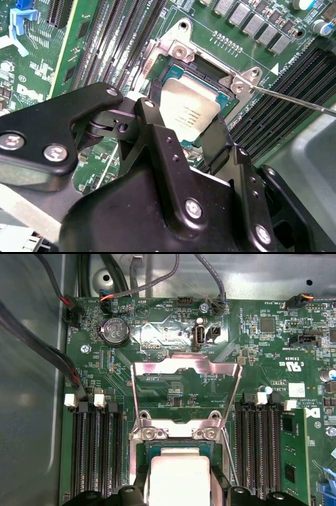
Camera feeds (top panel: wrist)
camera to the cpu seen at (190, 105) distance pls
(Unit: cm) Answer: 14.0 cm
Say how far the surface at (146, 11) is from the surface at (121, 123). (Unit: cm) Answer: 6.7 cm
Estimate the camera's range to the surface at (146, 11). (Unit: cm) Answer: 11.9 cm
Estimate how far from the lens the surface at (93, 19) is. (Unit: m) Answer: 0.119 m
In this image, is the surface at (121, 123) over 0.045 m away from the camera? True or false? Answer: true
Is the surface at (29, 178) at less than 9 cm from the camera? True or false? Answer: true
